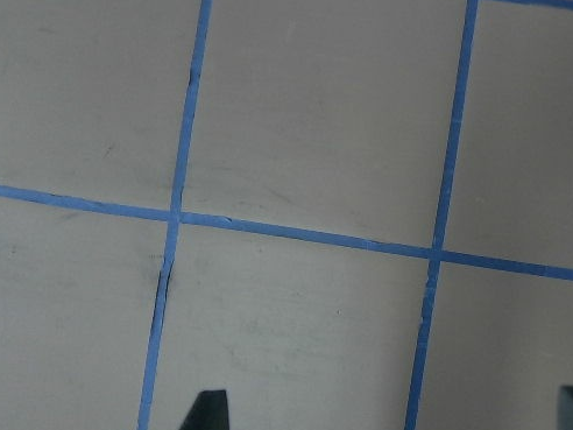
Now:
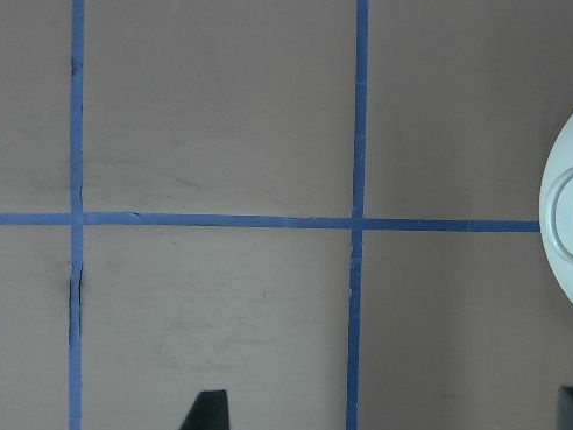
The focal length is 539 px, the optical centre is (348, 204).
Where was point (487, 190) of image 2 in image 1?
[568, 238]
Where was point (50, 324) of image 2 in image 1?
[136, 312]
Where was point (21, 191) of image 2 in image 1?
[128, 185]
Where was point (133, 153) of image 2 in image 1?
[234, 162]
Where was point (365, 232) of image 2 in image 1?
[442, 264]
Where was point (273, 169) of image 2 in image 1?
[361, 193]
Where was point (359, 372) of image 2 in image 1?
[420, 400]
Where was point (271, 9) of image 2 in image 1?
[379, 43]
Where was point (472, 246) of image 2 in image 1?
[546, 291]
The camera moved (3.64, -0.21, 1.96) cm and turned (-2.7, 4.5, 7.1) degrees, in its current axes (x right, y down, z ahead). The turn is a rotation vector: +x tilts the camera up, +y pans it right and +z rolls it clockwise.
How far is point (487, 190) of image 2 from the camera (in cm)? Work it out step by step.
Match in image 1: (568, 238)
Lens distortion: small
With the camera's turn undone = (568, 238) rotated by (2.7, -4.5, -7.1) degrees = (521, 188)
Parallax in x = 521 - 487 = 34 px
Pixels from centre = 521 - 348 = 173 px
Depth = (focal length * move right - pixels from centre * move ahead) / parallax = (539 * 3.64 - 173 * 1.96) / 34 = (1961.96 - 339.08) / 34 = 1622.88 / 34 = 47.7 cm
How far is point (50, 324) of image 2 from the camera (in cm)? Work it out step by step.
Match in image 1: (136, 312)
Lens distortion: small
With the camera's turn undone = (136, 312) rotated by (2.7, -4.5, -7.1) degrees = (102, 318)
Parallax in x = 102 - 50 = 52 px
Pixels from centre = 102 - 348 = -246 px
Depth = (focal length * move right - pixels from centre * move ahead) / parallax = (539 * 3.64 - (-246) * 1.96) / 52 = (1961.96 - (-482.16)) / 52 = 2444.12 / 52 = 47.0 cm
